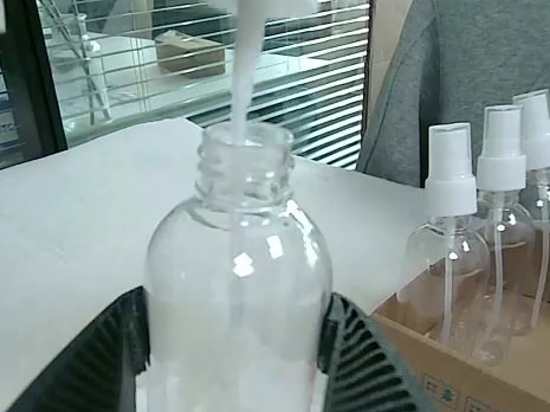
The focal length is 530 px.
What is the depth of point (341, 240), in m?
0.509
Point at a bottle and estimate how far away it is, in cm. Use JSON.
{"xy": [239, 265], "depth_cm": 11.4}
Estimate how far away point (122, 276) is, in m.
0.454
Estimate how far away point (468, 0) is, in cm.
48.0
